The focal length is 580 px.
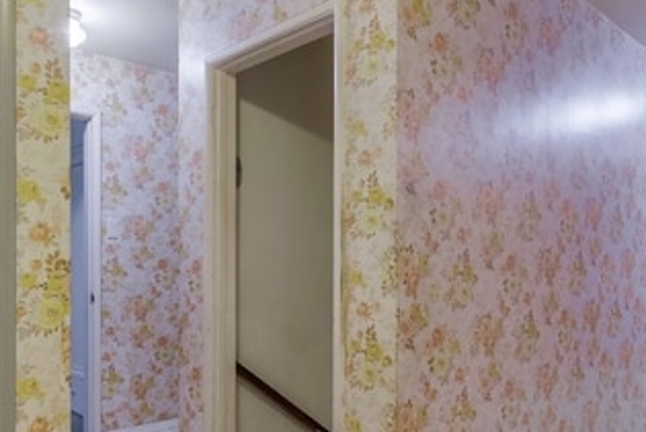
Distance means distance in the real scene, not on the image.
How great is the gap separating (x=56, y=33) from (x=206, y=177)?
1225mm

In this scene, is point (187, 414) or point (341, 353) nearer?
point (341, 353)

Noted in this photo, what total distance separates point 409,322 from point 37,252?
3.88ft

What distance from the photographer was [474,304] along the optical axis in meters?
2.27

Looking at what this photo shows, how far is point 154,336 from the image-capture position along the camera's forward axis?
378 centimetres

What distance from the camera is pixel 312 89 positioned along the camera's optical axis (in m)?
3.24

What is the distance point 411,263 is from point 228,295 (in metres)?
1.02

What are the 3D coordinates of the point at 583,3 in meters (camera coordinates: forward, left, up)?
(3.20, -1.26, 1.02)

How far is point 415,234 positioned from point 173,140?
2548mm

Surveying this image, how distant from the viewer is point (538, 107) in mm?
2764

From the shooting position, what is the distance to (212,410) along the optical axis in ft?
8.46

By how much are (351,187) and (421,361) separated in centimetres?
66

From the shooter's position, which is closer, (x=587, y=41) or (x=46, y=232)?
(x=46, y=232)

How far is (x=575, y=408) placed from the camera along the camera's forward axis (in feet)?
9.54

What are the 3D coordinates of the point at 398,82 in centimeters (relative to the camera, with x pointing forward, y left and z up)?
(203, -24, 42)

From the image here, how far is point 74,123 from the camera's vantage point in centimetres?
386

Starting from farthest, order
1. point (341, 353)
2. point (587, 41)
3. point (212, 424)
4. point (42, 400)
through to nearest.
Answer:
point (587, 41), point (212, 424), point (341, 353), point (42, 400)

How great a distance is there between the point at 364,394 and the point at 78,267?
252cm

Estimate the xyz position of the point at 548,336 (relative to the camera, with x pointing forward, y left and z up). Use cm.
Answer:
(272, -101, -57)

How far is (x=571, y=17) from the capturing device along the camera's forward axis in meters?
3.09

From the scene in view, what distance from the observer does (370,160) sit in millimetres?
2070

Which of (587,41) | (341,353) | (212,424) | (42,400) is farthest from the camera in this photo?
(587,41)

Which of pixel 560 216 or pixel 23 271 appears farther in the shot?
pixel 560 216
